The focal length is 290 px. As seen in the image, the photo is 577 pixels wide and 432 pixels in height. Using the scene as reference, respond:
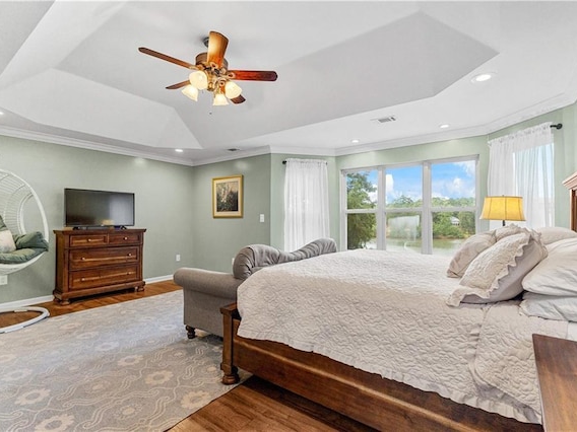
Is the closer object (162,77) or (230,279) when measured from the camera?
(230,279)

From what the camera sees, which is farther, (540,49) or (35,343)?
(35,343)

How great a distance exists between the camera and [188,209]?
6026 millimetres

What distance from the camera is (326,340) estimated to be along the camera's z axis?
1.65 meters

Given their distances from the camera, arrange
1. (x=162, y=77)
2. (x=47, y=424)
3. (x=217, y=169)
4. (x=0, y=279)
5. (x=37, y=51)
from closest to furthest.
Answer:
(x=47, y=424), (x=37, y=51), (x=162, y=77), (x=0, y=279), (x=217, y=169)

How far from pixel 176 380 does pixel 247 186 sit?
11.5 feet

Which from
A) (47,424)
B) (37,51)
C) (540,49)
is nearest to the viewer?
(47,424)

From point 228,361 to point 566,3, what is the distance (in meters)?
3.11

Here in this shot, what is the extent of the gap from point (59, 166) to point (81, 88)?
61.1 inches

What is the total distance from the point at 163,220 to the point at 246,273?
386 cm

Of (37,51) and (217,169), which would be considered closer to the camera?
(37,51)

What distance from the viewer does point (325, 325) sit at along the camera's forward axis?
5.45 ft

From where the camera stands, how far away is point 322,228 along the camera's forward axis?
497cm

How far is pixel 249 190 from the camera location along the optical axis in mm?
5151

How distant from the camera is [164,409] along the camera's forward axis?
1.81 m

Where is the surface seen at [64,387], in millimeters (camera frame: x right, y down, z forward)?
(-1530, 1178, 2045)

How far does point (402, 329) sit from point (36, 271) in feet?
15.8

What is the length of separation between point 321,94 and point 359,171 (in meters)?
2.11

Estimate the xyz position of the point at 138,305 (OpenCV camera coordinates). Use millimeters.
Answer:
(-1944, 1170, 3860)

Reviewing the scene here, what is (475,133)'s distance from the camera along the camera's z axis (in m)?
3.81

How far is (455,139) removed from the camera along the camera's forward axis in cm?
399

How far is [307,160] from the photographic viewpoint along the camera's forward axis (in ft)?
16.2

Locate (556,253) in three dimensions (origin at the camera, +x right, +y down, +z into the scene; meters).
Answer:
(1.24, 0.17, 1.32)
